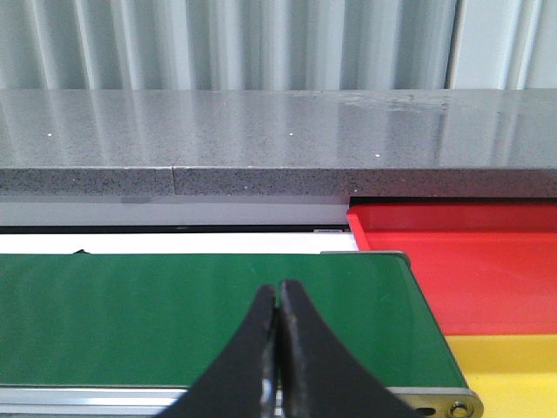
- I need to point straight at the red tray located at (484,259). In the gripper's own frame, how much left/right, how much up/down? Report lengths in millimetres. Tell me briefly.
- Move 237 mm right and 165 mm down.
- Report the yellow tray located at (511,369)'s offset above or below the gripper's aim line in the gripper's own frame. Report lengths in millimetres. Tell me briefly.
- You'd move 170 mm down.
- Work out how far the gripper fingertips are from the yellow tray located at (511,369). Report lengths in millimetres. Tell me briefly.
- Looks like 298 mm.
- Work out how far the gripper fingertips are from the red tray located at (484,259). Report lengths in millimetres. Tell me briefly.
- Looks like 442 mm.
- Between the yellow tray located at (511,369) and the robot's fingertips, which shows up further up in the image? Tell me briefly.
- The robot's fingertips are further up in the image.
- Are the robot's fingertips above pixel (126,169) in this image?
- No.
